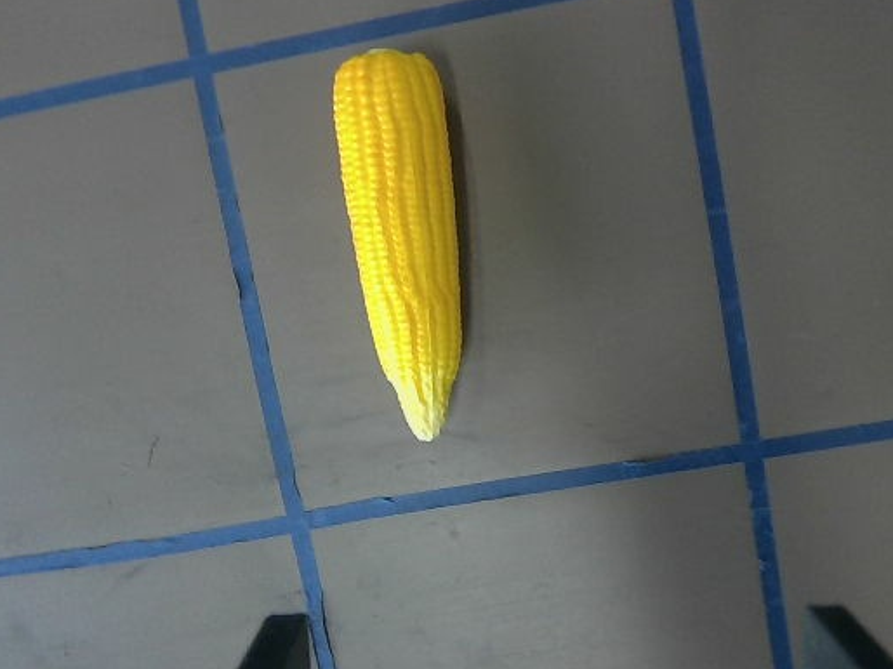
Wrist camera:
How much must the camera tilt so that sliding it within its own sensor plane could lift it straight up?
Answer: 80°
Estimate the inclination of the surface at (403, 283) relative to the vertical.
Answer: 84°
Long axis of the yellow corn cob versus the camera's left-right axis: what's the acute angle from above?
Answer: 84°
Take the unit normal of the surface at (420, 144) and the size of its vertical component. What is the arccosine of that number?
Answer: 38°
